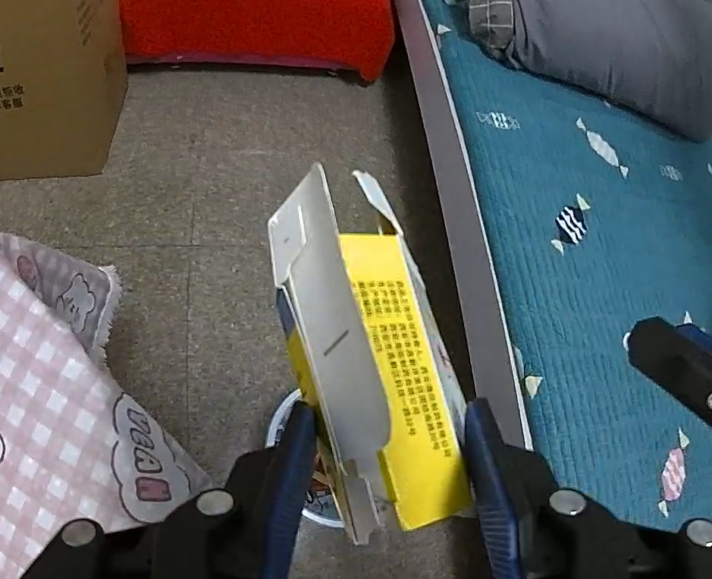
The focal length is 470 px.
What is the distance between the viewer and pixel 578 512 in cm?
7.0

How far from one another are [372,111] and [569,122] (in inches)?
25.31

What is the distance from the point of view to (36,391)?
248mm

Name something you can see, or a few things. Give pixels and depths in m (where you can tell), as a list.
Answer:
- red bench (254,10): 1.069 m
- opened yellow-and-white carton (375,351): 0.105 m
- bed (612,260): 0.796 m
- tall cardboard box (4,17)

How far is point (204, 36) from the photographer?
1.120 metres

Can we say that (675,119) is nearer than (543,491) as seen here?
No

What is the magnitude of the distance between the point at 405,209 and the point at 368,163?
0.176 meters

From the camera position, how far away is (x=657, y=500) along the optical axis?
610 mm

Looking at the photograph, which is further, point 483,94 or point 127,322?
point 127,322

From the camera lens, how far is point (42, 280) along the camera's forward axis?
38.5 centimetres

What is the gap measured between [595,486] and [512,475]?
26.29 inches

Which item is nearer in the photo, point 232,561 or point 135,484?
point 232,561

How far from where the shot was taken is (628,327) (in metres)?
0.740

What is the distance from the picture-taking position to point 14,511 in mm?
213

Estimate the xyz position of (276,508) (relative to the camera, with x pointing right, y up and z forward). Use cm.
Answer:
(-1.6, -4.1, 8.0)

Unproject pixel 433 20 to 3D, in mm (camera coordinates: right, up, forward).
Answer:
(180, 660, 998)

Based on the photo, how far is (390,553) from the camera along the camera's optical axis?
895mm

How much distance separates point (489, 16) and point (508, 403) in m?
0.793
